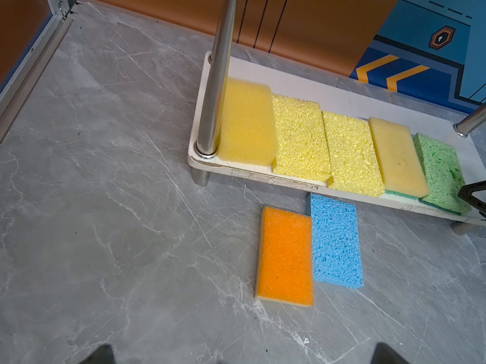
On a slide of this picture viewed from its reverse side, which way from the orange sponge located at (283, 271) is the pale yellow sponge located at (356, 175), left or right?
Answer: Left
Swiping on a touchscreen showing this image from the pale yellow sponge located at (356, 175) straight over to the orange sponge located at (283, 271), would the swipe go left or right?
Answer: Left
